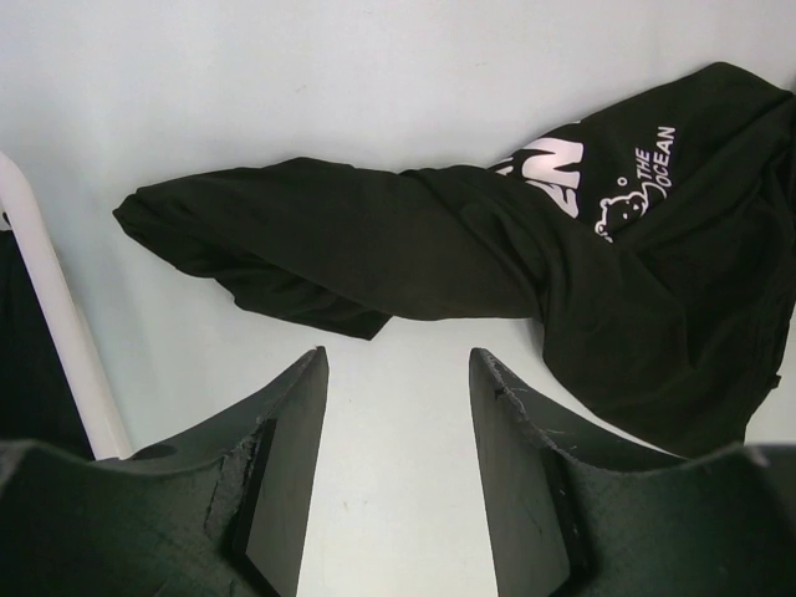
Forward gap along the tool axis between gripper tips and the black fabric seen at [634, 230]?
7.4 in
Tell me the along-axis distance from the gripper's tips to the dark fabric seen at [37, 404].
1.6 in
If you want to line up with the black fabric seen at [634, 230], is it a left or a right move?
Right
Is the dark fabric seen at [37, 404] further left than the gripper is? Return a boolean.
True
